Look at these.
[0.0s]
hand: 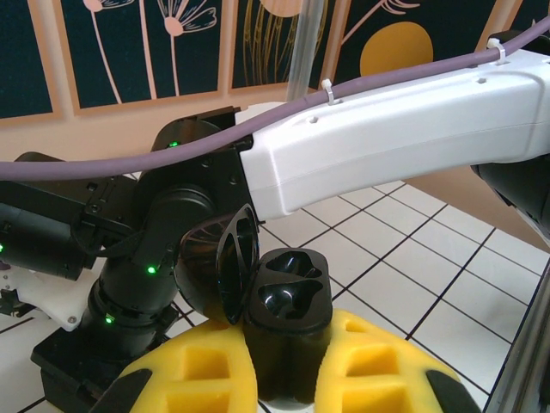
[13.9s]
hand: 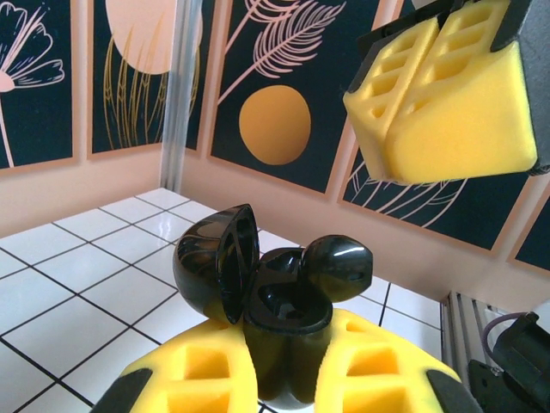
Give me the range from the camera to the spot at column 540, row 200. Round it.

about 61 cm

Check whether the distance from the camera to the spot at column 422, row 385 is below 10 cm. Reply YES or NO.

YES

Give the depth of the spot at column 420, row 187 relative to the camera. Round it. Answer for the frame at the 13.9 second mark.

about 68 cm

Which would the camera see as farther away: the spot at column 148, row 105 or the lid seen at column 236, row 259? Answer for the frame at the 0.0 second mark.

the spot at column 148, row 105

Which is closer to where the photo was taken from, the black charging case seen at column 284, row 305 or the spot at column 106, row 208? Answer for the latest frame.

the black charging case seen at column 284, row 305

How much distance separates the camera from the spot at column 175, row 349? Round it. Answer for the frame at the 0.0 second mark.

about 7 cm

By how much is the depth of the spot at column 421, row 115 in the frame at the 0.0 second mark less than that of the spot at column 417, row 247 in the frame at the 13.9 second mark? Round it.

54 cm

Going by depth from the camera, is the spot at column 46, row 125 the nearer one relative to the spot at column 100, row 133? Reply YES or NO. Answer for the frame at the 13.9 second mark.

YES

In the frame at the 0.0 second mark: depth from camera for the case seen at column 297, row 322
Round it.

about 7 cm

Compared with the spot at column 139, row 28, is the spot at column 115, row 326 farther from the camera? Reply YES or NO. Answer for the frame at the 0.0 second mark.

NO

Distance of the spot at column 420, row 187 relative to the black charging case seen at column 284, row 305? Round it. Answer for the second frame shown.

about 67 cm

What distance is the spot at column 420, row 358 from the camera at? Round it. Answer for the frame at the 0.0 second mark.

about 7 cm

